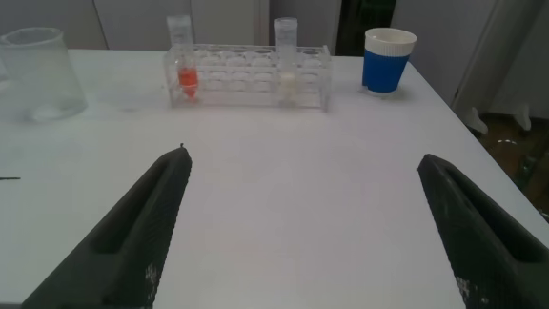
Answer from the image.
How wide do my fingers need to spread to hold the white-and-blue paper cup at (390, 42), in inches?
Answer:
2.5 in
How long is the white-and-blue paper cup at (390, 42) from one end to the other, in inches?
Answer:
4.0 in
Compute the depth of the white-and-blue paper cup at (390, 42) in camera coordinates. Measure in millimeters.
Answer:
446 mm
